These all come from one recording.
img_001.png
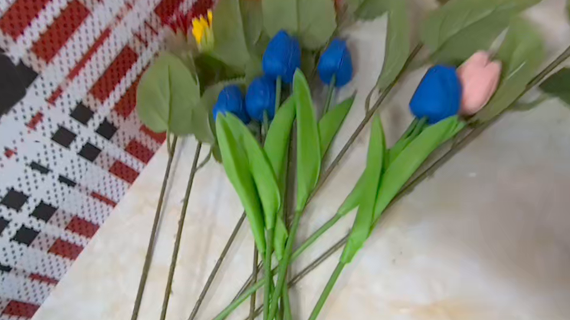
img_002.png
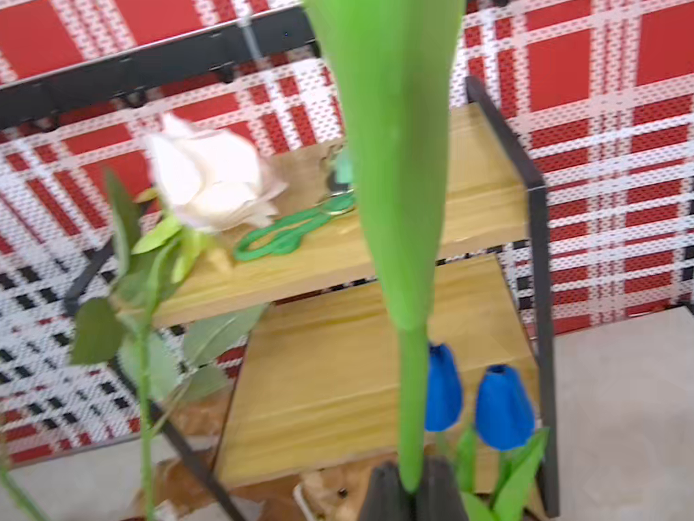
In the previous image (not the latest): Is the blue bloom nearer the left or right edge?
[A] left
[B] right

[B] right

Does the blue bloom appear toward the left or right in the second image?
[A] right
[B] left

[A] right

